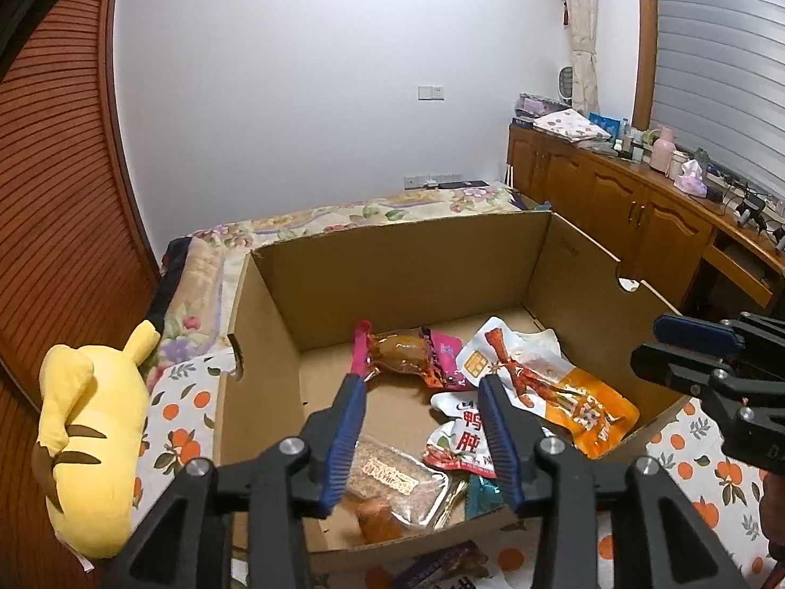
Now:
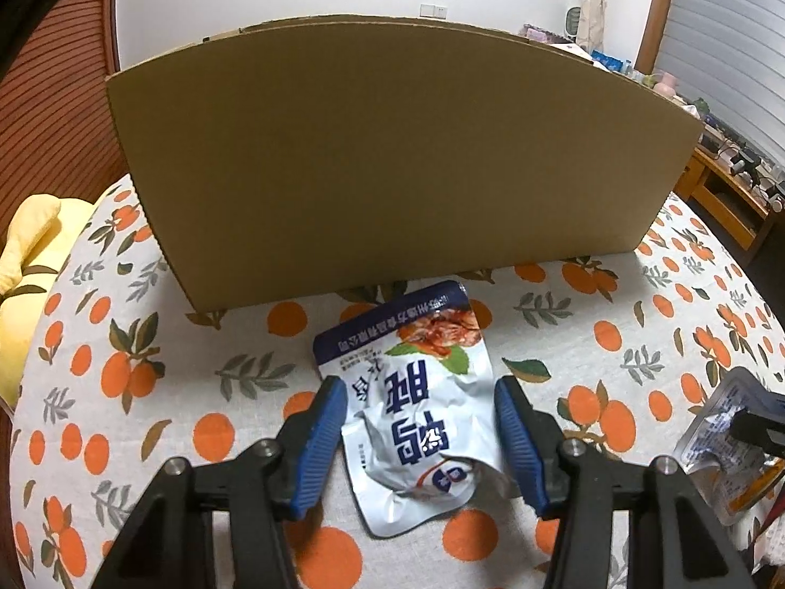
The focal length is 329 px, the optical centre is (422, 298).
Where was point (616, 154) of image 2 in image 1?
[631, 447]
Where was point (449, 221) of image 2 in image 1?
[494, 527]
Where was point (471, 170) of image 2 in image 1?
[512, 516]
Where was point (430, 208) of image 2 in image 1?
[481, 531]
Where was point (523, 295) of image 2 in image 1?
hidden
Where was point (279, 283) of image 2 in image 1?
[371, 566]
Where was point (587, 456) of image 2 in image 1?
on the gripper
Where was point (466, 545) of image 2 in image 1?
out of view
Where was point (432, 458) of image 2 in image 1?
out of view
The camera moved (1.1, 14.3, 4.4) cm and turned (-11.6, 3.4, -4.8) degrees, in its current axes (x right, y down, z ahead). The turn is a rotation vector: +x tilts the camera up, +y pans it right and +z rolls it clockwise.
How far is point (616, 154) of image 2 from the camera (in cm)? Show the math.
In image 1: (631, 447)
Lens distortion: too large to triangulate
Depth by eye ≈ 13.8 cm
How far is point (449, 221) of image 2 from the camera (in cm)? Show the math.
In image 1: (494, 527)
Lens distortion: too large to triangulate
Depth by eye ≈ 14.7 cm
